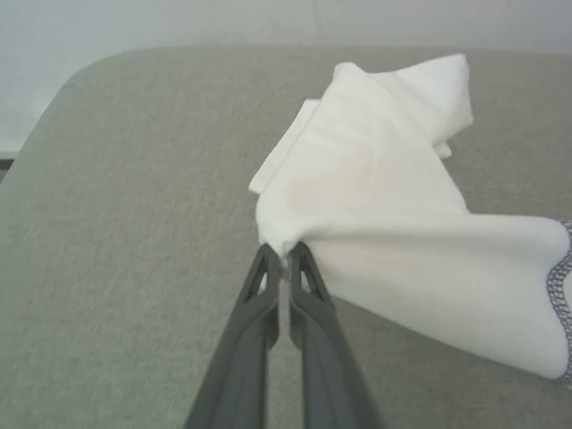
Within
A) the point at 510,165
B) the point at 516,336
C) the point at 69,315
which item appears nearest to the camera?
the point at 516,336

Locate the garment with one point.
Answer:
[403,239]

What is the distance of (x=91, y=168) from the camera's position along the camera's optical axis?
26.5 centimetres

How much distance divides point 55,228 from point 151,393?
0.469 ft

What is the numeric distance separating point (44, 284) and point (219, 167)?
0.456ft

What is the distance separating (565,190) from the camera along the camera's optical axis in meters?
0.22

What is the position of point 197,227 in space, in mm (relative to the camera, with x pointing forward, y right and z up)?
(223, -60, -9)

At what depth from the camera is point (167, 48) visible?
38.2 centimetres

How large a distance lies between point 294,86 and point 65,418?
292 millimetres

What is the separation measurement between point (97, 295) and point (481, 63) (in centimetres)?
40.0

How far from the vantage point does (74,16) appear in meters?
0.46

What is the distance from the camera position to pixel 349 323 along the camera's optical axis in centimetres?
18.3

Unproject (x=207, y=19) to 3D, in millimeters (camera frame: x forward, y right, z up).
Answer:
(463, -115, 284)

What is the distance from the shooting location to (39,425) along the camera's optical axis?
172mm

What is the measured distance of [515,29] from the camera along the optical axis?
0.45 meters

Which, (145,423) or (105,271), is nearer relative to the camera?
(145,423)

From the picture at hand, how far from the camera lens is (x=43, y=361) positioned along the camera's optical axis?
18.8 cm
